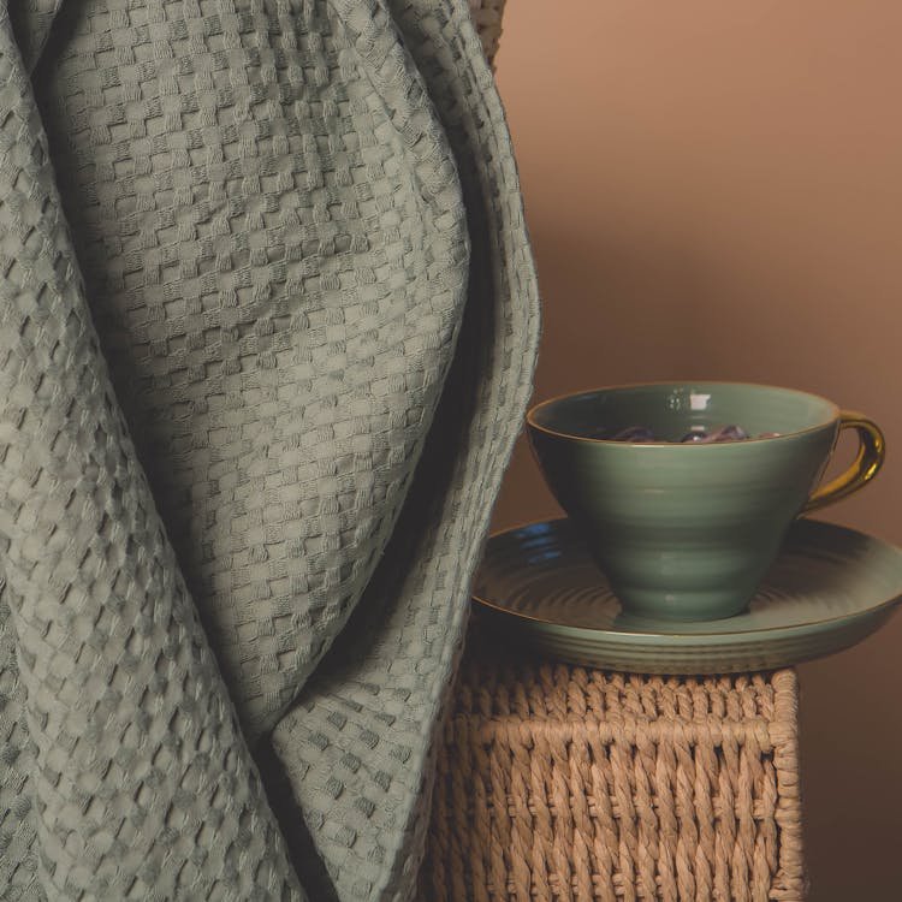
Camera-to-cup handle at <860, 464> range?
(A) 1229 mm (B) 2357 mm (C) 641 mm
(C)

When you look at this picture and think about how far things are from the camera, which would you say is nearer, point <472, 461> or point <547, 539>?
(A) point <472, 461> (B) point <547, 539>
(A)

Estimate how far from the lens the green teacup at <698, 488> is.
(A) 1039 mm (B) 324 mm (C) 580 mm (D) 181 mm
(C)

